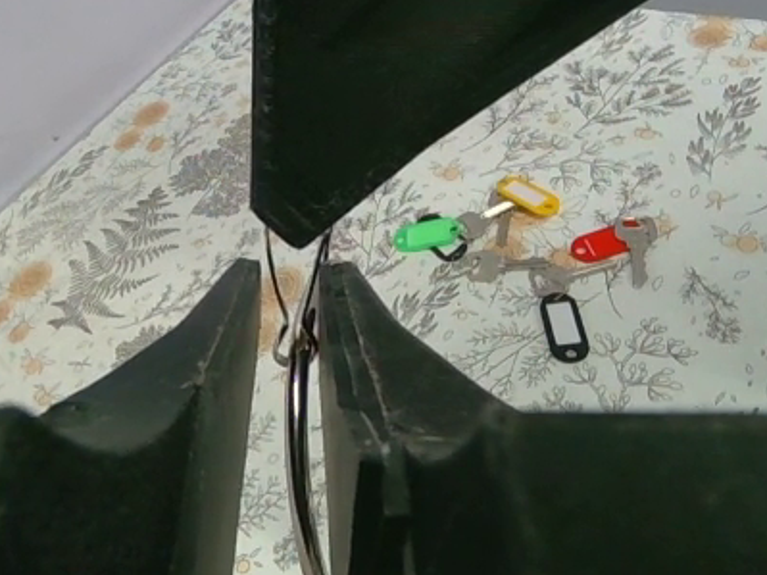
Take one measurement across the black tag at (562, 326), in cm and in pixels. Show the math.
Physical size ~ 4.3 cm
Opposite edges: (554, 296), (573, 362)
Size in pixels = sqrt((573 - 554)**2 + (362 - 296)**2) = 69 px
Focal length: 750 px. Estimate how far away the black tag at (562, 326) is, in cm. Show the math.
Depth = focal length * physical size / size in pixels = 750 * 4.3 / 69 = 46.7 cm
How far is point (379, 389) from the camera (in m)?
0.083
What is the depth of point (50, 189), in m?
0.730
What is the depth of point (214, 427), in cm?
7.5
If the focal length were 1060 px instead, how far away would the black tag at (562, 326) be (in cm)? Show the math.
Depth = focal length * physical size / size in pixels = 1060 * 4.3 / 69 = 66.1 cm
